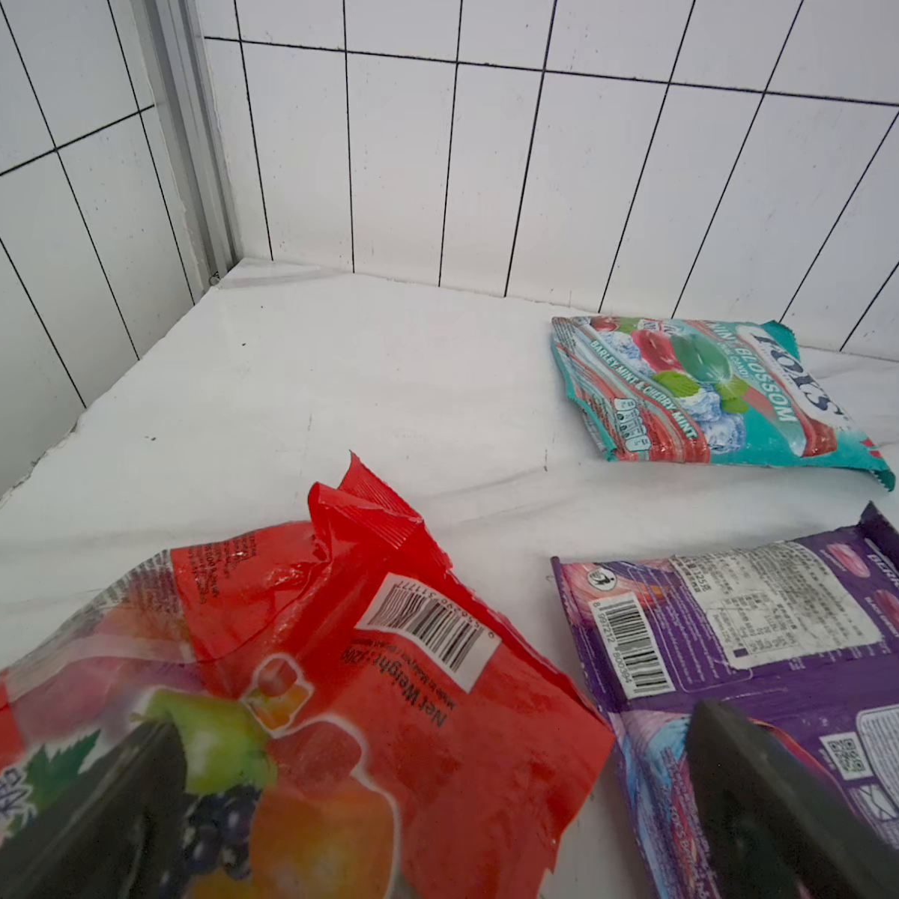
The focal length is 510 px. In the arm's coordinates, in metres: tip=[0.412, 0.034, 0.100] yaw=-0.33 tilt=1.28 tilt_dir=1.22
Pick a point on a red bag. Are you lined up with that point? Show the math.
Red bag: pixel (398, 751)
Going straight down, the gripper lands at: (398, 793)
Offset right in the image: about 0.000 m
Offset up in the image: about 0.009 m
Image right, in the arm's axes = (cos(yaw), sin(yaw)) = (cos(-0.33), sin(-0.33)) = (0.946, -0.324)
Image up, in the arm's axes = (-sin(yaw), cos(yaw)) = (0.324, 0.946)
Move = offset right * image right + offset up * image up = 0.000 * (0.946, -0.324) + 0.009 * (0.324, 0.946) = (0.003, 0.009) m
Goal = tip + move = (0.412, 0.034) + (0.003, 0.009) = (0.415, 0.043) m
Distance to move = sqrt(0.003^2 + 0.009^2) = 0.009 m
Lined up (within 0.02 m)? 0.009 < 0.02, so yes
